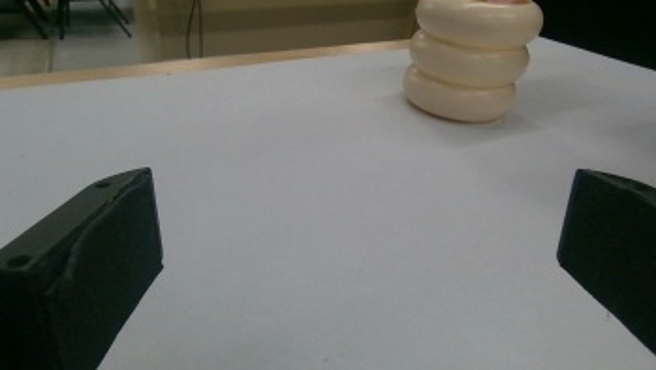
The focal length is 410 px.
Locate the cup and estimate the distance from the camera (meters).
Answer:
[474,53], 0.331 meters

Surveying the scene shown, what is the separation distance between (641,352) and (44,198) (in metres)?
0.314

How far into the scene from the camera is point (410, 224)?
0.242 meters

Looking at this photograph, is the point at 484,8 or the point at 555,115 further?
the point at 555,115

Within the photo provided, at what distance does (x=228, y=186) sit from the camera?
0.845 feet

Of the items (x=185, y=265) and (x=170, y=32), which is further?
(x=170, y=32)

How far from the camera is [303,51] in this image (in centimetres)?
56.6

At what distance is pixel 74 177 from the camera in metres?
0.251

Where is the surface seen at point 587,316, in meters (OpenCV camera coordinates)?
(0.122, 0.062, 0.196)

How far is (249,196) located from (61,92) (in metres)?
0.231

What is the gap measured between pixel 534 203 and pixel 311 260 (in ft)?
0.524

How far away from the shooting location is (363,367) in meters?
0.164

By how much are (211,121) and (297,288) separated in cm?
18.9

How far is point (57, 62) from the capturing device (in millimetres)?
2329

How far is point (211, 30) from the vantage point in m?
1.509

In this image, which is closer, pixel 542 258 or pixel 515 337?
pixel 515 337

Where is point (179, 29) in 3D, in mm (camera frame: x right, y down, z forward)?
(-545, -572, 1465)

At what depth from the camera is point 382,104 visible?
38.7 centimetres
